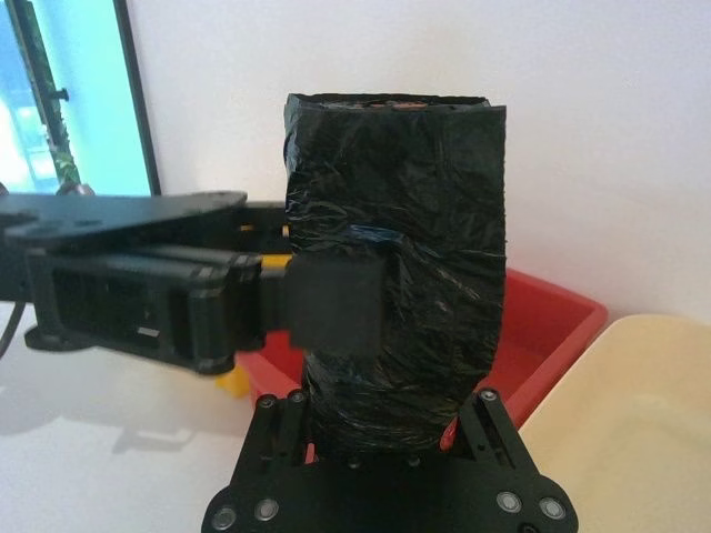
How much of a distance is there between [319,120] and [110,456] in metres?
0.319

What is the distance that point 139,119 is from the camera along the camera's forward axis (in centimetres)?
84.4

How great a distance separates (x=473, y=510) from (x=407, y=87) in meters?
0.398

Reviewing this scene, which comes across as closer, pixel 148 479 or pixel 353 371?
pixel 353 371

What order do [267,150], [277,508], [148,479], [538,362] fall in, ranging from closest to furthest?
[277,508], [148,479], [538,362], [267,150]

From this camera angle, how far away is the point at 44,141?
61.58 inches

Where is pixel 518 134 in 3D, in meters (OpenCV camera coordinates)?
(0.134, -0.110, 0.363)

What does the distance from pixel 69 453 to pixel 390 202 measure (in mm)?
336

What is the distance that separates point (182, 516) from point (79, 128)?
1.342 m

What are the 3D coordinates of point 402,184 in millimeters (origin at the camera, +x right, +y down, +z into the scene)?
(9, -16, 86)

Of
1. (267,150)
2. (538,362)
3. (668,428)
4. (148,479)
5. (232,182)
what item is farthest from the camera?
(232,182)

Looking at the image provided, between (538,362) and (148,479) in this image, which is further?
(538,362)

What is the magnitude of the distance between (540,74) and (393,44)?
5.87 inches

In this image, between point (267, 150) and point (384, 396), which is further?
point (267, 150)

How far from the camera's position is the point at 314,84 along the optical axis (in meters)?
0.506

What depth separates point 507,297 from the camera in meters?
0.394

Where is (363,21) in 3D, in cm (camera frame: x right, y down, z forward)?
(0.6, -24.4, 43.2)

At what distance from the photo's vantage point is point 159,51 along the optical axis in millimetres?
736

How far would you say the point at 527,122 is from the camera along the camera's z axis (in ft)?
1.165

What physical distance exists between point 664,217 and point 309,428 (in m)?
0.305

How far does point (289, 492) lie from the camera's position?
10.5cm

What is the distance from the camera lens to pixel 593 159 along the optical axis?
330mm

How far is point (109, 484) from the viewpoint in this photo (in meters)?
0.286
